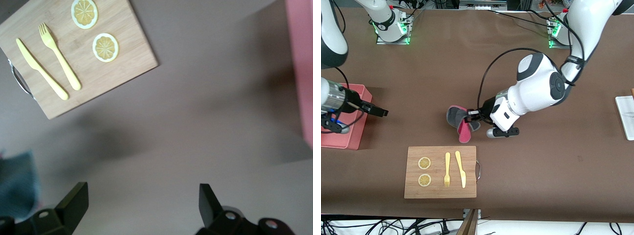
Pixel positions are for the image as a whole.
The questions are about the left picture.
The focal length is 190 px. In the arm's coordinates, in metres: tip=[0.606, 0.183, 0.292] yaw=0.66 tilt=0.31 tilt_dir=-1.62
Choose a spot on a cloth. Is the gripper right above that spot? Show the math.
Cloth: pixel (17, 186)
Spot straight below the gripper: (178, 100)
Error right in the picture ≈ -0.215 m
Error up in the picture ≈ -0.078 m
Picture right, in the arm's axes = (cos(yaw), sin(yaw)) = (cos(0.66), sin(0.66)) = (0.790, 0.613)
Picture up, in the arm's axes = (-sin(yaw), cos(yaw)) = (-0.613, 0.790)
Move = error right × picture right + error up × picture up = -0.215 × (0.790, 0.613) + (-0.078) × (-0.613, 0.790) = (-0.122, -0.193) m
Target = tip + move = (0.606, 0.183) + (-0.122, -0.193) = (0.484, -0.010) m
Distance to move = √((-0.122)² + (-0.193)²) = 0.228 m
Lined up (within 0.02 m)? 0.228 ≥ 0.02, so no
